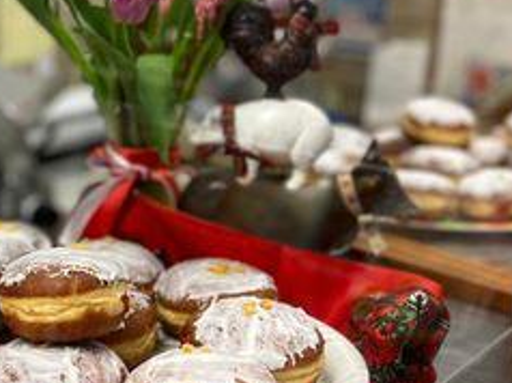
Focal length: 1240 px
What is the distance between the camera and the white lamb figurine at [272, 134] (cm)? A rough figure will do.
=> 90cm
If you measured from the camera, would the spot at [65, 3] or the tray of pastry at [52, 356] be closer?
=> the tray of pastry at [52, 356]
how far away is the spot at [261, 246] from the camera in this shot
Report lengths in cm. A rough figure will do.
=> 89cm
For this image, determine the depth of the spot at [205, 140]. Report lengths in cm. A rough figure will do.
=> 94cm
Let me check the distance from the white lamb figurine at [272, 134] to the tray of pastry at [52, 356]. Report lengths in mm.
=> 266mm
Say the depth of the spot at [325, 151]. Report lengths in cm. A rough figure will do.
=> 91cm
